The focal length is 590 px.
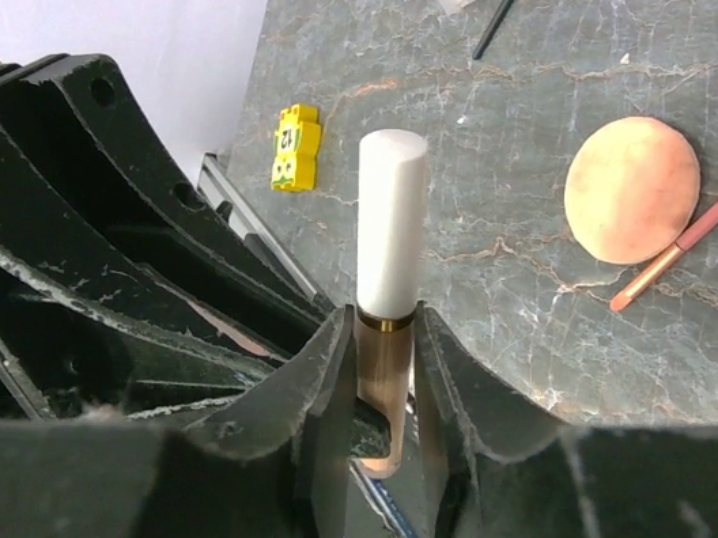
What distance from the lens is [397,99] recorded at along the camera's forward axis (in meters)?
0.394

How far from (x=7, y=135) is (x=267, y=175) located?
453 millimetres

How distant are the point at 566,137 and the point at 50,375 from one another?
0.758 ft

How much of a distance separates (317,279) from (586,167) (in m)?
0.264

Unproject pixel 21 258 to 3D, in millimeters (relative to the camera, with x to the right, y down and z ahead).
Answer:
(-67, -2, 121)

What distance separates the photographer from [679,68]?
226mm

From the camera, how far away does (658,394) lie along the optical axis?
22.5cm

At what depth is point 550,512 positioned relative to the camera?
0.037 m

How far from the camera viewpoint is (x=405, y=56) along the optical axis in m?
0.389

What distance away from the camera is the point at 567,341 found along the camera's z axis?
26.3 cm

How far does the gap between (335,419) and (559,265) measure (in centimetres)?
20.4

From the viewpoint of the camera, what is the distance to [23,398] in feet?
0.474

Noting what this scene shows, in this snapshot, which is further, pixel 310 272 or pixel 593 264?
pixel 310 272

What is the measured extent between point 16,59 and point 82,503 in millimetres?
706

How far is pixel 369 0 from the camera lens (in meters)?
0.437

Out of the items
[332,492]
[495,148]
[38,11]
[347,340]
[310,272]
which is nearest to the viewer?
[332,492]

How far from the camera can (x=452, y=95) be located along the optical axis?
0.346 meters

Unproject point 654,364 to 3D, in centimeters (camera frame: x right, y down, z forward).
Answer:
(11.7, 3.8, 22.7)

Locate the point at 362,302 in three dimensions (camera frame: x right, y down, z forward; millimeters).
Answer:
(1, 7, 131)

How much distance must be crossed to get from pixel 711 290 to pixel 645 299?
2.7 cm

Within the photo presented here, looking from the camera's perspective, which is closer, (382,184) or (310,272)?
(382,184)

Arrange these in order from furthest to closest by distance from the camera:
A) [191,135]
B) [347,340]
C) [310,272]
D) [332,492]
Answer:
[191,135] → [310,272] → [347,340] → [332,492]

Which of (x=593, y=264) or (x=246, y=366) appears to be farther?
(x=593, y=264)
